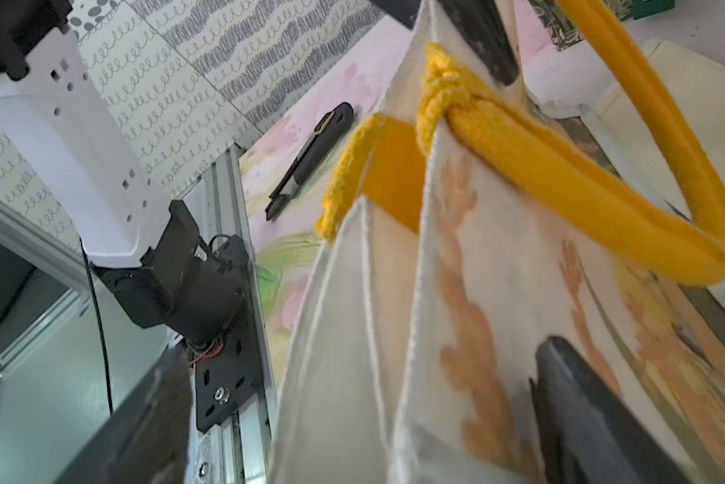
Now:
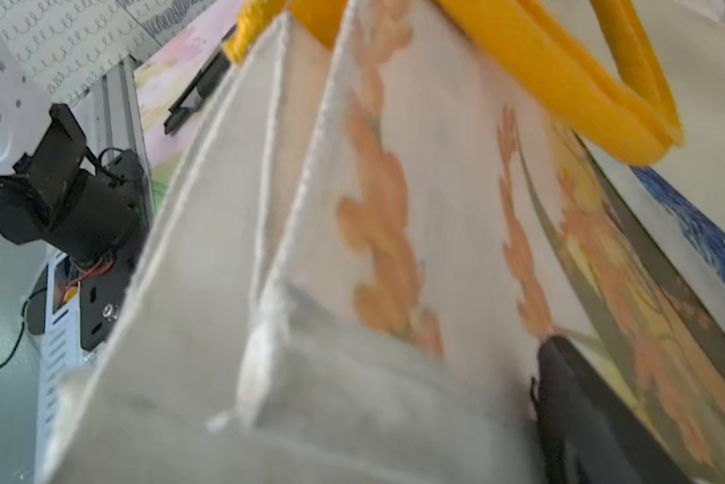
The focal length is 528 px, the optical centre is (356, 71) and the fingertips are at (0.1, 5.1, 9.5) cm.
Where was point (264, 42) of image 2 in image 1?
[348, 222]
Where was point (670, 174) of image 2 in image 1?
out of view
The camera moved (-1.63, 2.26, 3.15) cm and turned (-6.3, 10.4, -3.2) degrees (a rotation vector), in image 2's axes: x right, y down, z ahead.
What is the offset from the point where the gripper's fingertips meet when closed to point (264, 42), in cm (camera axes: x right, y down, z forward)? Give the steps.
Same point in image 1: (348, 222)
Lens distortion: small, but non-square pixels can throw off triangulation
Estimated depth ~ 9.5 cm
Right of the camera = (x - centre x) * depth / focal length = (264 - 356) * 9.5 / 528 = -1.7 cm
Down from the camera = (y - centre y) * depth / focal length = (42 - 71) * 9.5 / 528 = -0.5 cm
From the fingertips = (right, down, depth) - fingertips = (-1.7, -0.5, 9.5) - (0.1, 5.1, 9.5) = (-1.8, -5.6, 0.0) cm
Would closing now pinch that exact spot? no
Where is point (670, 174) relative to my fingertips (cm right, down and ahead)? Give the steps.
Same point in image 1: out of view, so can't triangulate
Estimated depth ~ 28.3 cm
Right of the camera ~ 16.9 cm
Down from the camera ~ 5.1 cm
From the fingertips = (right, down, depth) - fingertips = (16.9, 5.1, 28.3) - (0.1, 5.1, 9.5) = (16.8, 0.0, 18.8) cm
Would closing now pinch that exact spot? no
